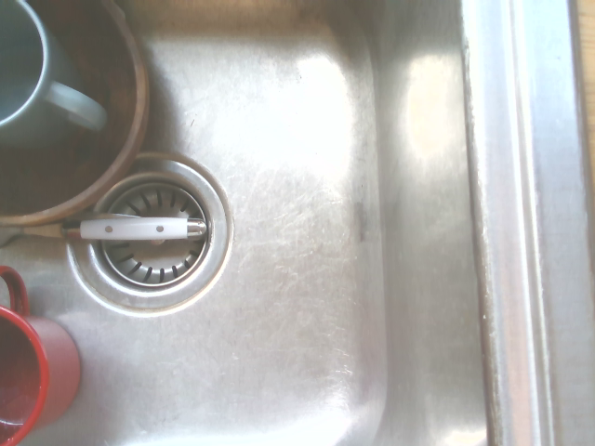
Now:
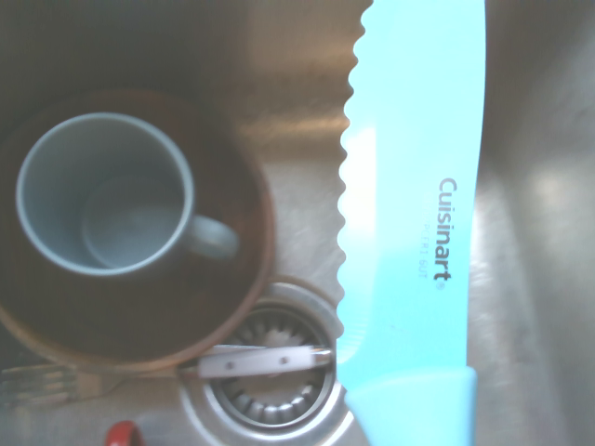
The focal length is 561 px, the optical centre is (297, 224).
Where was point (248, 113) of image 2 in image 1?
out of view
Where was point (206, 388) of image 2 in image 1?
[90, 249]
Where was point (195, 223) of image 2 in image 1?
[53, 89]
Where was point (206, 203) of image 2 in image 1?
[89, 77]
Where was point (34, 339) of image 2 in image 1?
out of view
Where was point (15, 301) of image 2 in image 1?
out of view
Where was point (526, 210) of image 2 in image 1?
[388, 97]
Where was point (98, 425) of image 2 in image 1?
out of view
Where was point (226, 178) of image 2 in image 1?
[104, 53]
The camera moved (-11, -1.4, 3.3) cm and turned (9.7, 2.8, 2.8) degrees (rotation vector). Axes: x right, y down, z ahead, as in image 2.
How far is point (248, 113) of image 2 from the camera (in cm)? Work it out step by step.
Same point in image 1: out of view, so can't triangulate
Depth ≈ 40.2 cm
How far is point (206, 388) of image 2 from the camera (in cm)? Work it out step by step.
Same point in image 1: (90, 249)
Lens distortion: small
Without the rotation = (90, 249) rotated by (-9.7, -2.8, -2.8) degrees = (57, 359)
Parallax in x = 57 - 206 = -149 px
Pixels from centre = 57 - 297 = -240 px
Depth = (focal length · move right - pixels from centre · move ahead) / parallax = (561 · (-11) - (-240) · 3.3) / (-149) = (-6171 - (-792)) / (-149) = -5379 / (-149) = 36.1 cm
